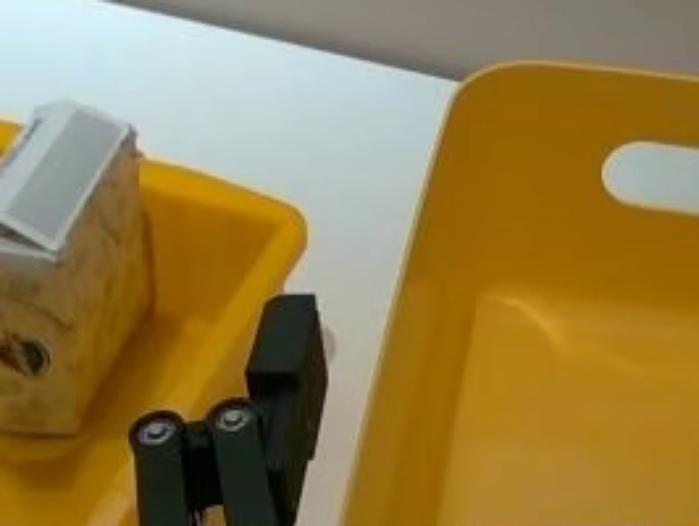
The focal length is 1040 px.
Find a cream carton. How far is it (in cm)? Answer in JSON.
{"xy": [56, 272], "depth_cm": 30.7}
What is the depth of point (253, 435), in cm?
14.7
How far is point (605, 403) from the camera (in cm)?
40.7
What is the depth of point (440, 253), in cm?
36.0
